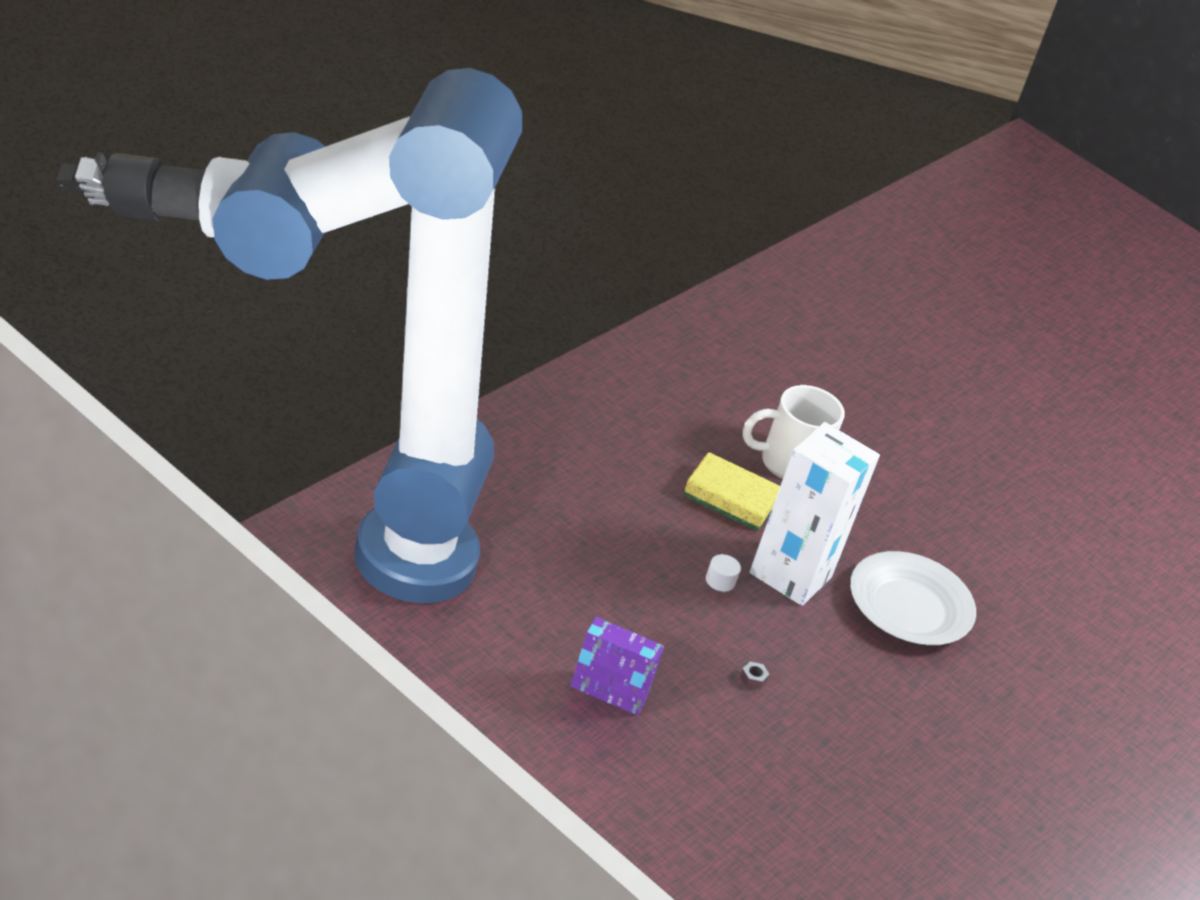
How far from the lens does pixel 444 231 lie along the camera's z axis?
7.466 ft

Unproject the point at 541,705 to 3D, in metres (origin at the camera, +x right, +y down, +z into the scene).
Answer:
(-0.061, 0.266, 2.479)

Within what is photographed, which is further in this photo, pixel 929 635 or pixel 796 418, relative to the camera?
pixel 796 418

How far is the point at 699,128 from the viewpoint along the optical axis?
5043 millimetres

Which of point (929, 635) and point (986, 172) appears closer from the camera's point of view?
point (929, 635)

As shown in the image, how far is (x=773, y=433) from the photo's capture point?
2.830 m

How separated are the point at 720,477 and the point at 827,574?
177 millimetres

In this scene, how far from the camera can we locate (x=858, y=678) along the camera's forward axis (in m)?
2.613

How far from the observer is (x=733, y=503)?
2752 mm

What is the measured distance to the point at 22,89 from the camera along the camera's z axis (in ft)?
15.139

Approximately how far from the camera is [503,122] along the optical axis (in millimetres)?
2243

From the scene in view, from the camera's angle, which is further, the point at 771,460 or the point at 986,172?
the point at 986,172

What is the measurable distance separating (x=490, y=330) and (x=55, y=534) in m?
2.371

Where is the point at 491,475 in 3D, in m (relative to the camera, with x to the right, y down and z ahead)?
(-0.125, 0.029, 2.733)

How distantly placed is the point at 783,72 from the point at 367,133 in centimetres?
312.7

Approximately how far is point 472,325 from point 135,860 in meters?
0.611

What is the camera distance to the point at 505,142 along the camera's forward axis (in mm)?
2238
